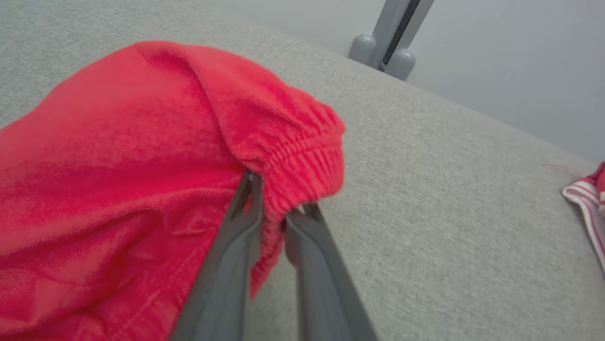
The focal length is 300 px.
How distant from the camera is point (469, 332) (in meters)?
0.142

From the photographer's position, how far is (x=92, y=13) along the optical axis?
0.225m

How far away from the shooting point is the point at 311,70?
24.1 centimetres

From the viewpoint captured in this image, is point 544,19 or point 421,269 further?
point 544,19

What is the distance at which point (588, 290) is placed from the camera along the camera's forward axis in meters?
0.171

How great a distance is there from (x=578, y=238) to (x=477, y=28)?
0.361 metres

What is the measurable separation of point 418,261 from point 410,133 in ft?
0.310

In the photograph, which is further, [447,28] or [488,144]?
[447,28]

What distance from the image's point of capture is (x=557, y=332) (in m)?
0.152

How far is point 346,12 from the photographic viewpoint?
49.2 centimetres

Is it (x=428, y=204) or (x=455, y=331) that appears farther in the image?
(x=428, y=204)

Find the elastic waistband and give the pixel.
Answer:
(299, 147)

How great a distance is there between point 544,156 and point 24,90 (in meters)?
0.367

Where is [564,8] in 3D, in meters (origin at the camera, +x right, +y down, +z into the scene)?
(0.333, -0.206, 0.384)

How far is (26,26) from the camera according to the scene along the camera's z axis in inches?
7.80

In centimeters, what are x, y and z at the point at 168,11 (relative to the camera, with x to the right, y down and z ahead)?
(-12.1, -14.3, 25.3)

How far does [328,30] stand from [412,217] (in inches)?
17.75

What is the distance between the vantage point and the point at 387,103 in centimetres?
23.6
